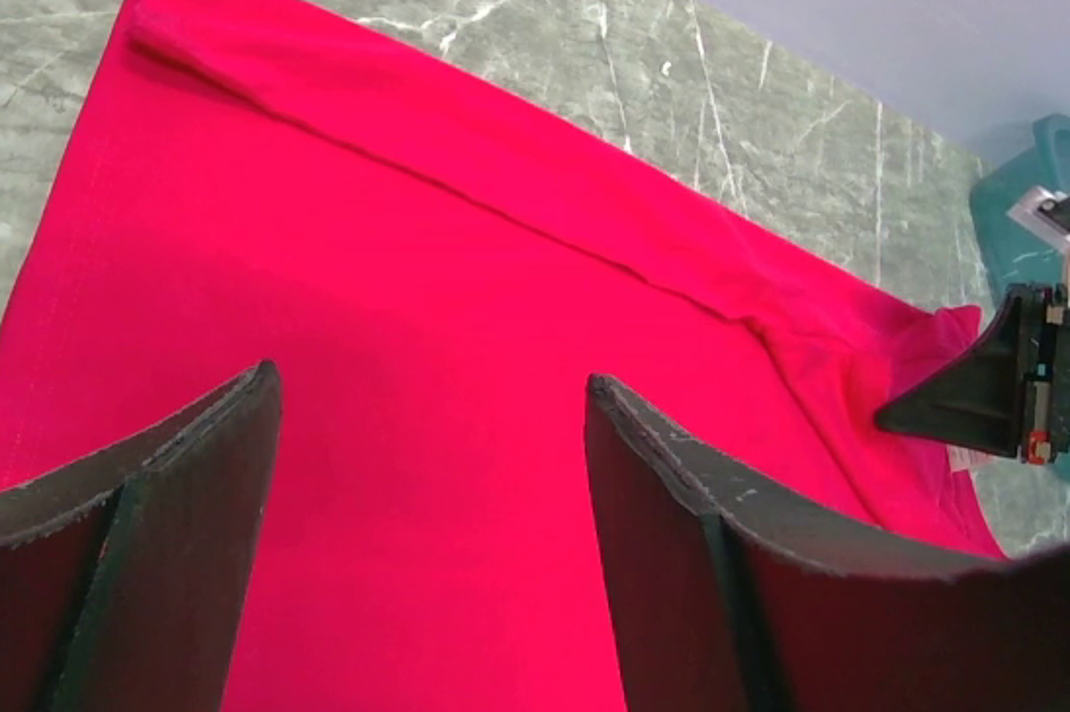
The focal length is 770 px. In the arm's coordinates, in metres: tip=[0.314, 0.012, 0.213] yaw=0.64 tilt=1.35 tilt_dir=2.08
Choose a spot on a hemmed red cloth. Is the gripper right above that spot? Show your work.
Hemmed red cloth: pixel (288, 188)
Spot straight below the gripper: (210, 520)
Error right in the image ≈ 0.013 m
Error up in the image ≈ 0.157 m
Image right, in the arm's axes = (cos(yaw), sin(yaw)) = (cos(0.64), sin(0.64)) = (0.802, 0.597)
Image up, in the arm's axes = (-sin(yaw), cos(yaw)) = (-0.597, 0.802)
Move = error right × image right + error up × image up = 0.013 × (0.802, 0.597) + 0.157 × (-0.597, 0.802) = (-0.083, 0.134) m
Target = tip + move = (0.314, 0.012) + (-0.083, 0.134) = (0.231, 0.146) m
Length of the move = √((-0.083)² + 0.134²) = 0.158 m
Lined up (within 0.02 m)? 0.158 ≥ 0.02, so no
